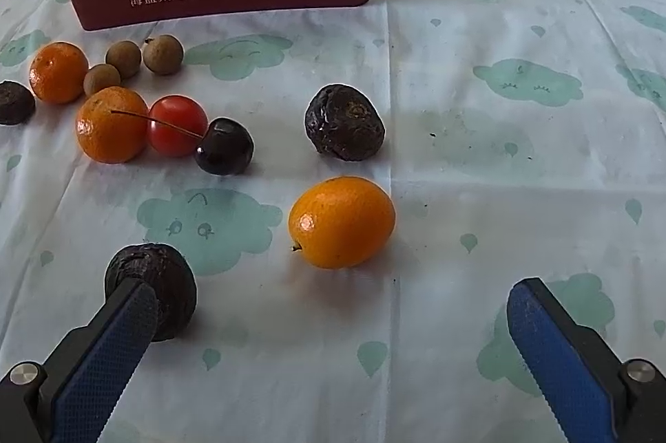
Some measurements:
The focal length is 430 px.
[request] Counting pixel columns from the left edge, does the small red tomato at (176, 111) come before the middle column?
[reply] Yes
[request] If this image were displayed mirrored, would the small red tomato at (176, 111) show up on the right or left half?
[reply] Right
